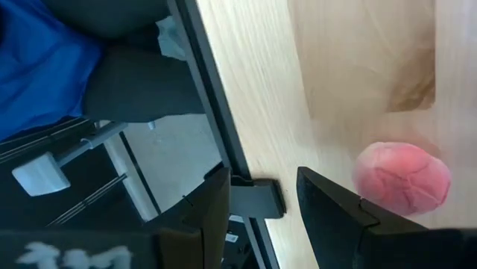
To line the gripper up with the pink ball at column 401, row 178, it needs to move 4.6 centimetres to the right.
